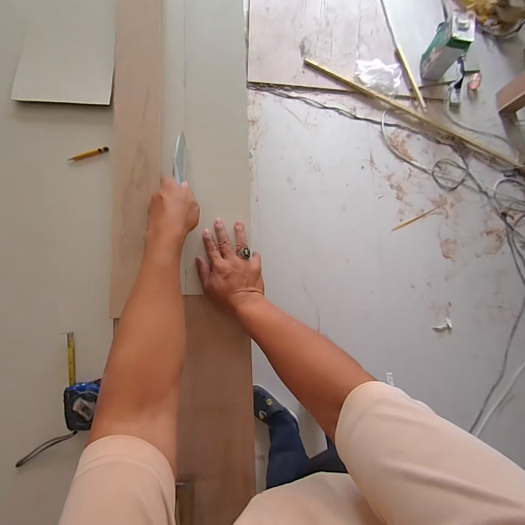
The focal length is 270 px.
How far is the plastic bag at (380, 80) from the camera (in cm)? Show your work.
Edges: (354, 71), (400, 81)
Physical span across the view ≈ 24.7 cm
Apparent span = √((400 - 354)² + (81 - 71)²) = 47 px
Distance from the camera = focal length × physical span / apparent span = 270 × 24.7 / 47 = 141.9 cm
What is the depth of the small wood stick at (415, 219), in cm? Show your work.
Edges: (391, 230), (438, 208)
Physical span across the view ≈ 26.7 cm
Apparent span = √((438 - 391)² + (230 - 208)²) = 52 px
Distance from the camera = focal length × physical span / apparent span = 270 × 26.7 / 52 = 138.6 cm
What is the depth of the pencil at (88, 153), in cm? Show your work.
Edges: (67, 160), (109, 148)
Physical span across the view ≈ 8.0 cm
Apparent span = √((109 - 67)² + (160 - 148)²) = 44 px
Distance from the camera = focal length × physical span / apparent span = 270 × 8.0 / 44 = 49.1 cm
